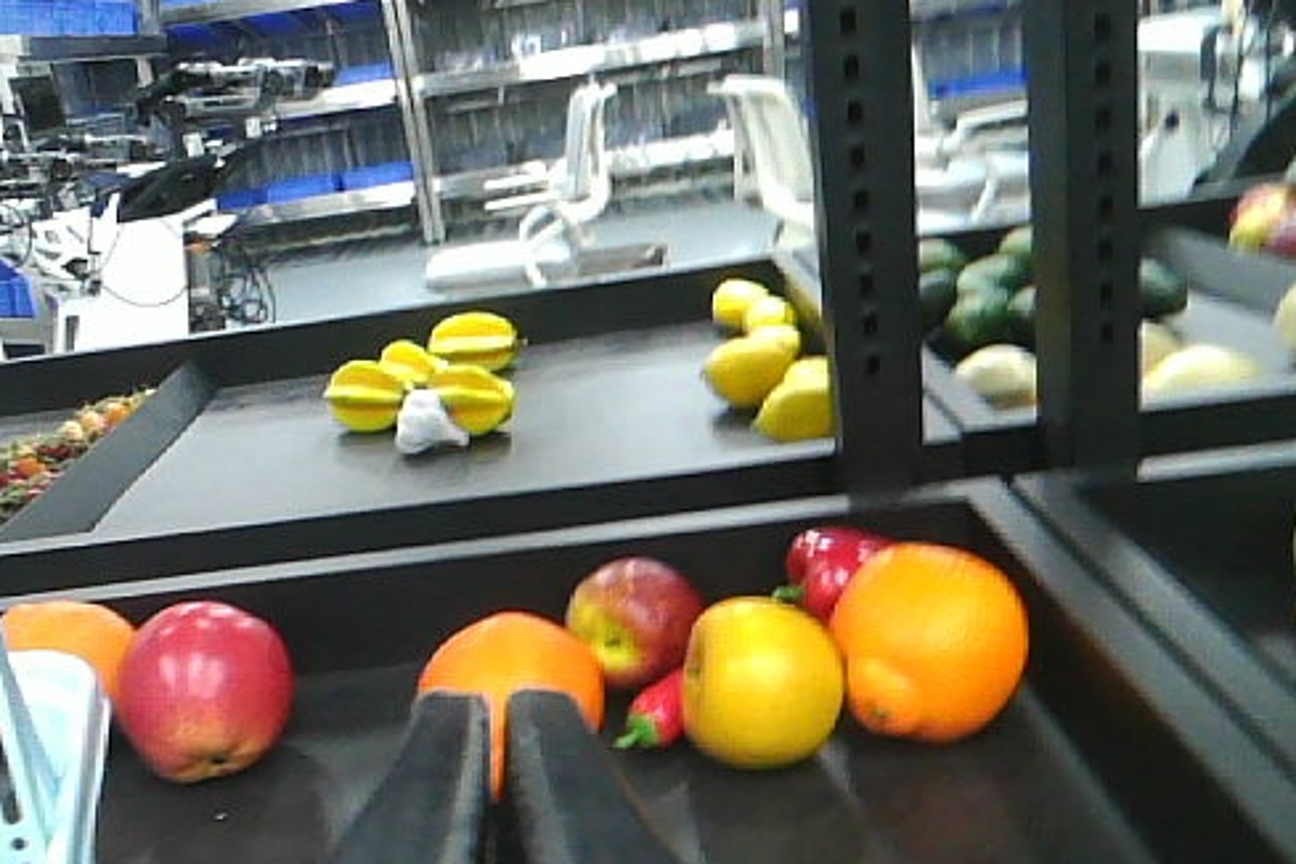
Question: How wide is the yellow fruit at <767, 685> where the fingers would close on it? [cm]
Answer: The real-world width of the yellow fruit at <767, 685> is close to 8 cm.

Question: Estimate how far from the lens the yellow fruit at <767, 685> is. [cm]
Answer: In camera coordinates, the yellow fruit at <767, 685> has a depth of 64 cm.

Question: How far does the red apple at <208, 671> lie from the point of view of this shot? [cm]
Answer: In this image, the depth of the red apple at <208, 671> is roughly 71 cm.

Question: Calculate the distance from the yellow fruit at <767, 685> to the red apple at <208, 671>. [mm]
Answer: The vector from the yellow fruit at <767, 685> to the red apple at <208, 671> has a length of 295 mm.

